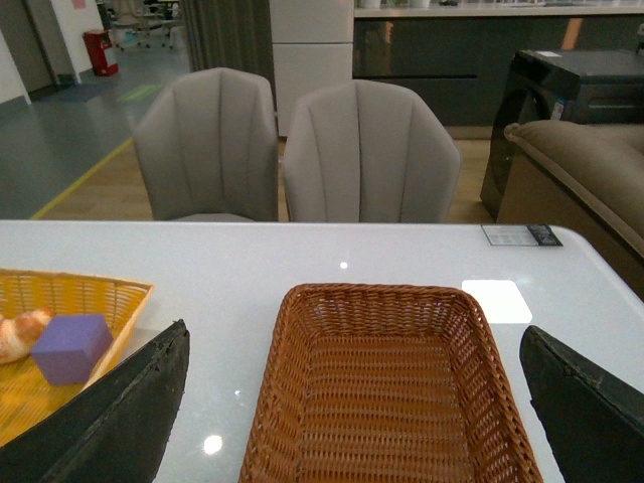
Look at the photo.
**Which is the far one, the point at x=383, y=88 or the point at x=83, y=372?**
point at x=383, y=88

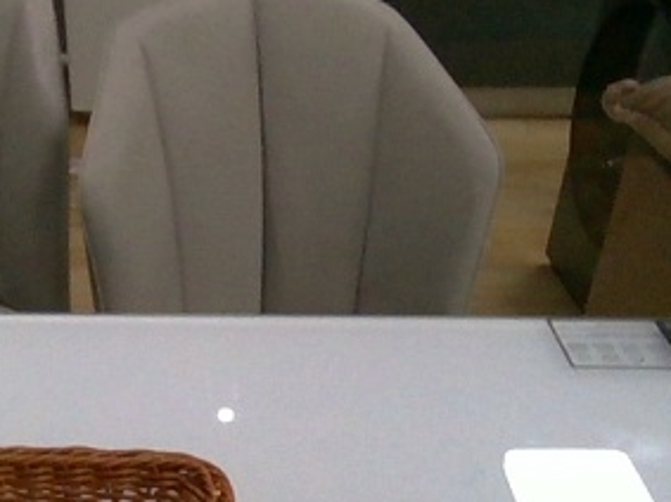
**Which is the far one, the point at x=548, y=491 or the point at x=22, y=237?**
point at x=22, y=237

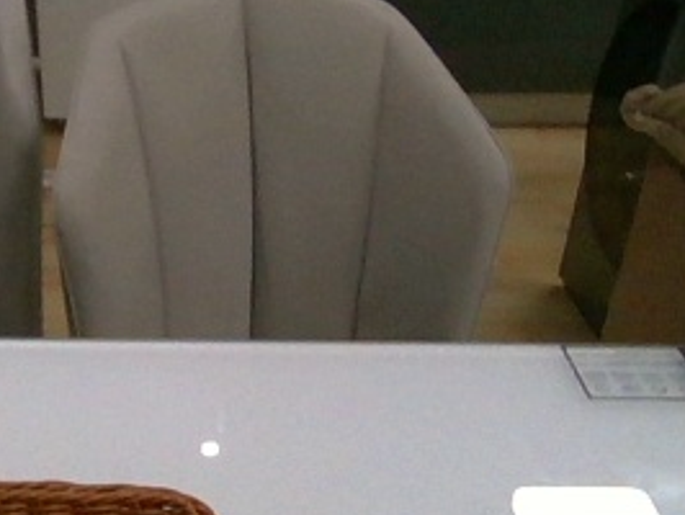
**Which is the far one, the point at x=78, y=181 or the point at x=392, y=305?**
point at x=392, y=305

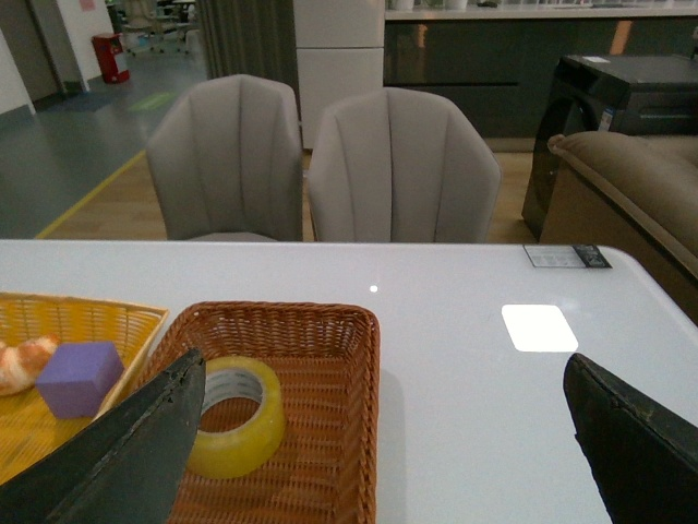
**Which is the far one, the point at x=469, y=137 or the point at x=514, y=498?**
point at x=469, y=137

